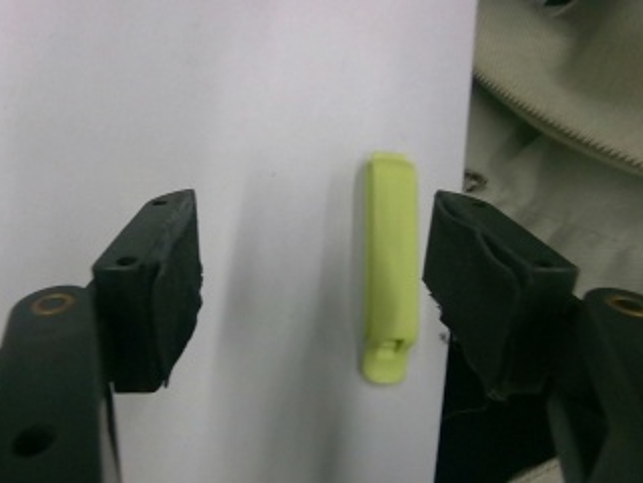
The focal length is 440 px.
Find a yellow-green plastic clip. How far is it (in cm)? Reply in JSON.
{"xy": [390, 176], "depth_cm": 13.0}
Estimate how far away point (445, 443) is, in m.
0.134
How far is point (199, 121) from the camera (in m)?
0.133
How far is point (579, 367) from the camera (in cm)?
6.9
